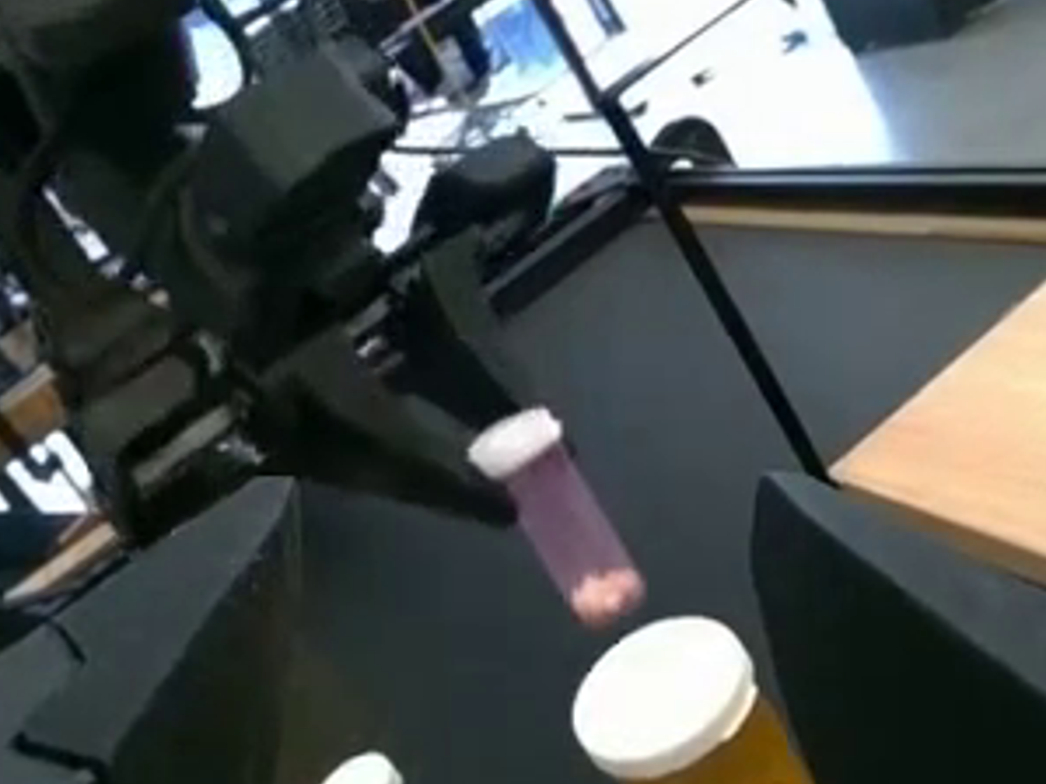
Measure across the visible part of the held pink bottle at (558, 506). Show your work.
Real size ≈ 6.2 cm
Edges: (500, 422), (630, 609)
Apparent size = √((630 - 500)² + (609 - 422)²) = 228 px
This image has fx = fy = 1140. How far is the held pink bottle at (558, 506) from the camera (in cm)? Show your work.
Depth = focal length · real size / apparent size = 1140 · 6.2 / 228 = 31.0 cm
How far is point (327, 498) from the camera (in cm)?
66.2
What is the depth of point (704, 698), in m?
0.256
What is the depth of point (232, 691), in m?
0.083
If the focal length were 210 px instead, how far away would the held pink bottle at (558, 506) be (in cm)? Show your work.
Depth = focal length · real size / apparent size = 210 · 6.2 / 228 = 5.7 cm
